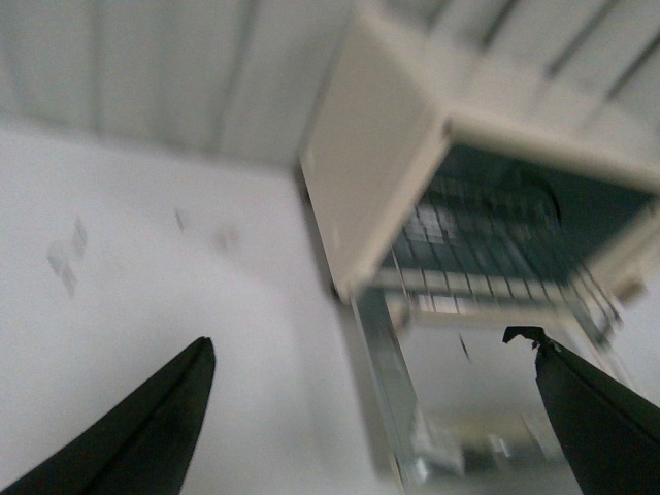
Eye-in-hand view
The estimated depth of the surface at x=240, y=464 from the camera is 25.3cm.
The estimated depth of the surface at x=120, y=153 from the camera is 43.0cm.
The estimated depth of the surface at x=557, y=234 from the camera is 46.3cm.
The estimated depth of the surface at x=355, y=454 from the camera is 28.0cm.
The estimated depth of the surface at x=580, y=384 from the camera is 8.3cm.
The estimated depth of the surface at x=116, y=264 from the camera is 33.1cm.
